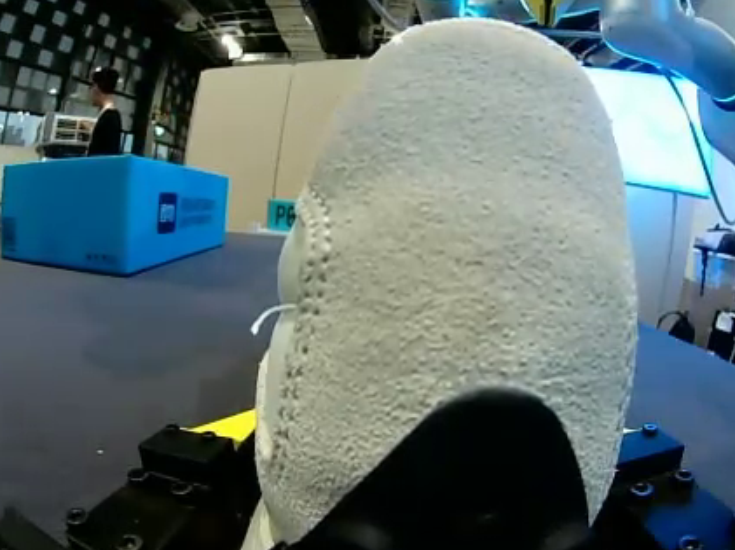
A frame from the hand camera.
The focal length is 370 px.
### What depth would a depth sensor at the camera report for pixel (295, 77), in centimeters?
228.1

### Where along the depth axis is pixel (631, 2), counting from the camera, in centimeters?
27.6

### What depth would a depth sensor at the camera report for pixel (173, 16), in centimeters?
425.6

